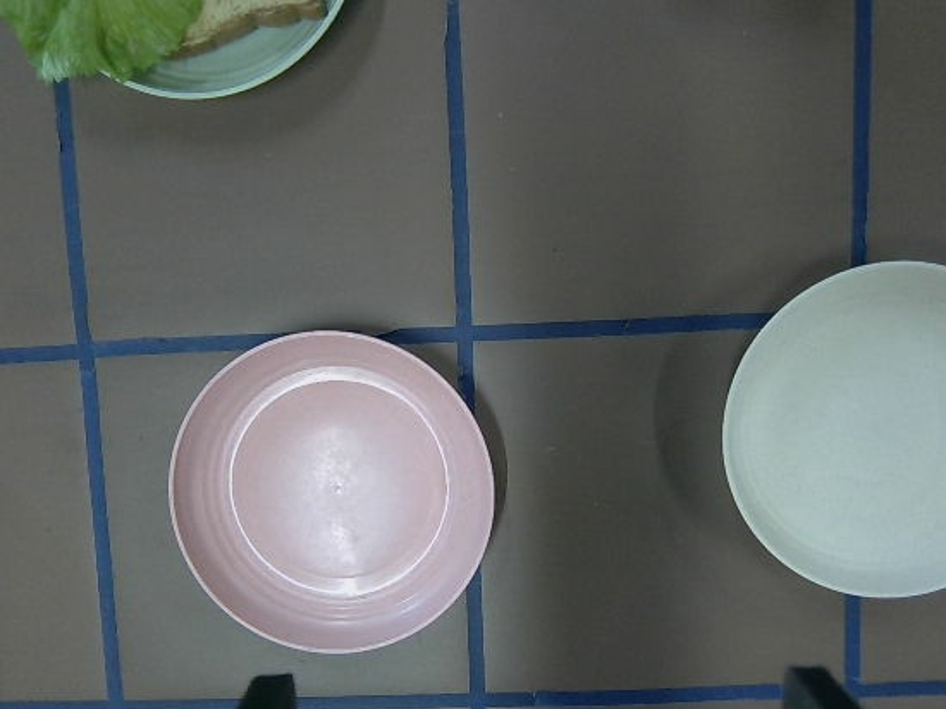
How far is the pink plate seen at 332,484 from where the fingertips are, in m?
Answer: The fingertips are 0.368 m from the pink plate seen at 332,484.
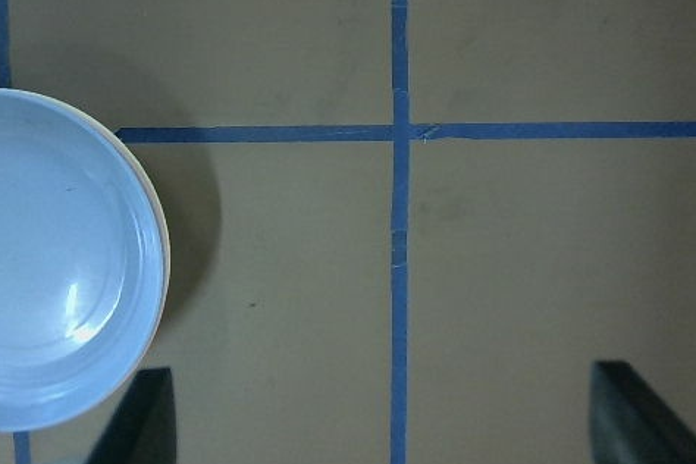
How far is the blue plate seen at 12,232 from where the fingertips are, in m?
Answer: The fingertips are 0.338 m from the blue plate seen at 12,232.
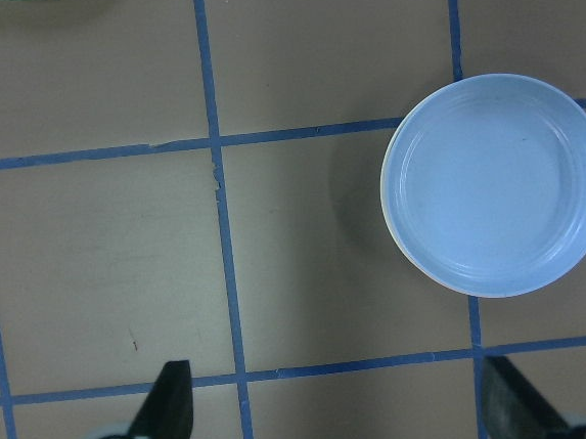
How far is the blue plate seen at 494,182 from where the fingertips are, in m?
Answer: The fingertips are 0.364 m from the blue plate seen at 494,182.
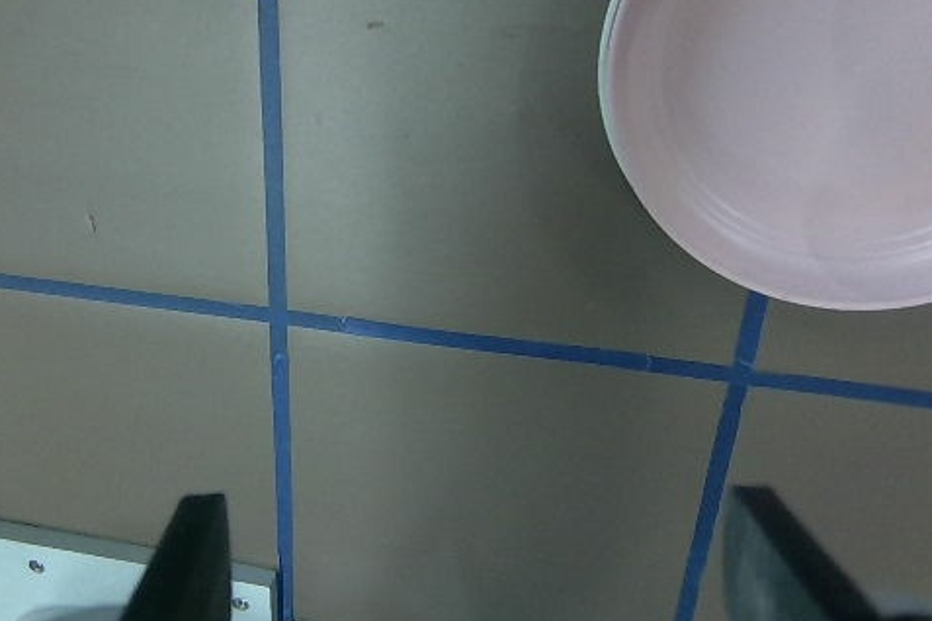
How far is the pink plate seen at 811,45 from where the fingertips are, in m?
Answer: The fingertips are 0.295 m from the pink plate seen at 811,45.
